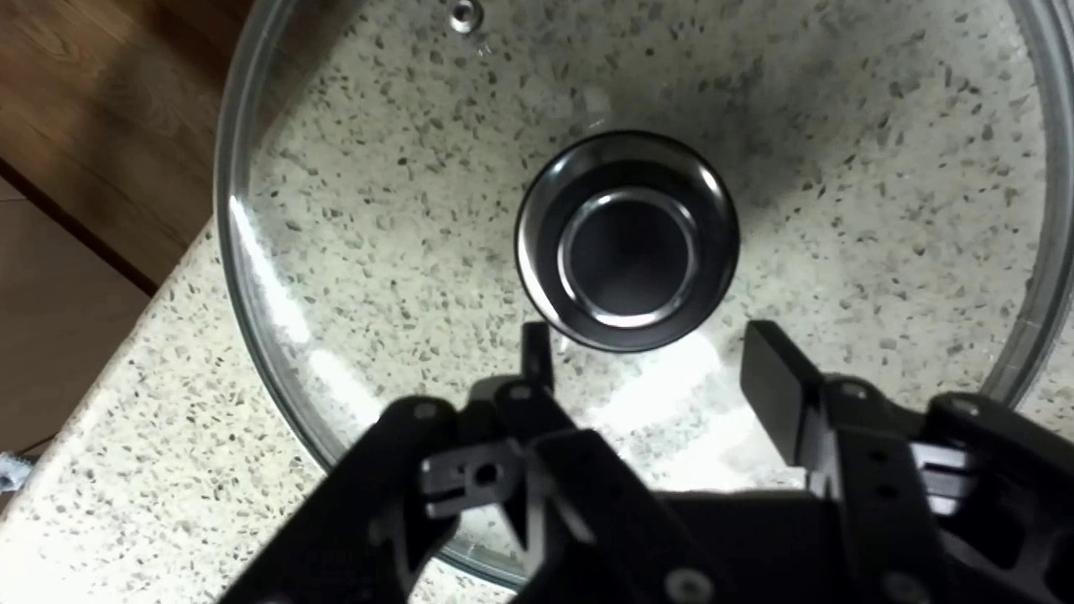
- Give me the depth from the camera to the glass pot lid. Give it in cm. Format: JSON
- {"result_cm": 20.5}
